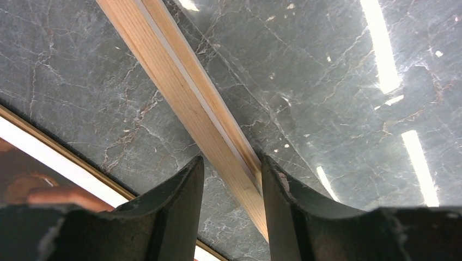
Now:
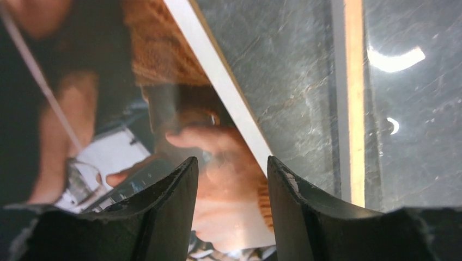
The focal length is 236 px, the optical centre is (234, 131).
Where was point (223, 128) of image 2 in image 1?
[65, 189]
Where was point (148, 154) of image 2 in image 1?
hidden
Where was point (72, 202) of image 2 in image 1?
out of view
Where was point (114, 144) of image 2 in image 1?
out of view
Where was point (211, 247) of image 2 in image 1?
out of view
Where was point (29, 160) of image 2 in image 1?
out of view
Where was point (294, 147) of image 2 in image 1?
hidden
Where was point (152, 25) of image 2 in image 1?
out of view
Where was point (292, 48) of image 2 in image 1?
[85, 68]
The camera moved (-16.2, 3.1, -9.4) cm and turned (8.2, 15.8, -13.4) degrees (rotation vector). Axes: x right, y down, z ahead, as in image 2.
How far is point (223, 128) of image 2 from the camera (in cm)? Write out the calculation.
In image 1: (65, 189)
Lens distortion: small
With the camera's turn undone = (65, 189) rotated by (-8.2, -15.8, 13.4) degrees = (-92, 185)
Shift in x = -92 - 223 = -315 px
Pixels from centre = -92 - 234 = -326 px
Depth = (focal length * move right - pixels from centre * move ahead) / shift = (236 * (-16.2) - (-326) * (-9.4)) / (-315) = (-3823.2 - 3064.4) / (-315) = -6887.6 / (-315) = 21.9 cm
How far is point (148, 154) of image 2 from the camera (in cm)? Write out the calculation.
In image 1: hidden, so can't triangulate
Depth by eye: about 22.1 cm
